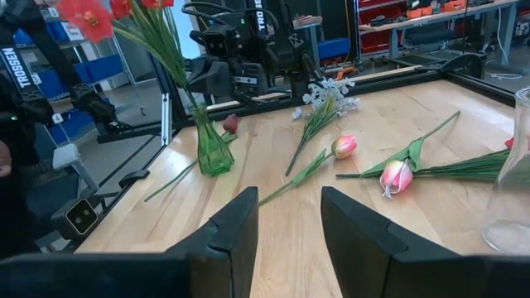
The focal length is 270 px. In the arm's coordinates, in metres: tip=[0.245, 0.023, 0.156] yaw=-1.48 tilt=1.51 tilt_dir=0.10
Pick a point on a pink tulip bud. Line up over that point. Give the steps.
Pink tulip bud: at (344, 145)
Spot straight below the gripper: below the picture
Error right in the picture: about 0.089 m
Error up in the picture: about 0.304 m
Picture right, in the arm's axes = (cos(yaw), sin(yaw)) = (cos(-1.48), sin(-1.48)) = (0.091, -0.996)
Picture up, in the arm's axes = (-sin(yaw), cos(yaw)) = (0.996, 0.091)
Move = error right * picture right + error up * picture up = 0.089 * (0.091, -0.996) + 0.304 * (0.996, 0.091) = (0.311, -0.061) m
Goal = tip + move = (0.245, 0.023) + (0.311, -0.061) = (0.556, -0.038) m
Distance to move = sqrt(0.311^2 + (-0.061)^2) = 0.317 m
Lined up before the move (within 0.02 m)? 0.317 >= 0.02, so no
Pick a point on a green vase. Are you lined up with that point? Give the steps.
Green vase: at (214, 156)
Spot straight below the gripper: below the picture
Error right in the picture: about -0.135 m
Error up in the picture: about 0.345 m
Picture right, in the arm's axes = (cos(yaw), sin(yaw)) = (cos(-1.48), sin(-1.48)) = (0.091, -0.996)
Picture up, in the arm's axes = (-sin(yaw), cos(yaw)) = (0.996, 0.091)
Move = error right * picture right + error up * picture up = -0.135 * (0.091, -0.996) + 0.345 * (0.996, 0.091) = (0.331, 0.166) m
Goal = tip + move = (0.245, 0.023) + (0.331, 0.166) = (0.576, 0.189) m
Distance to move = sqrt(0.331^2 + 0.166^2) = 0.370 m
Lined up (within 0.02 m)? 0.370 >= 0.02, so no
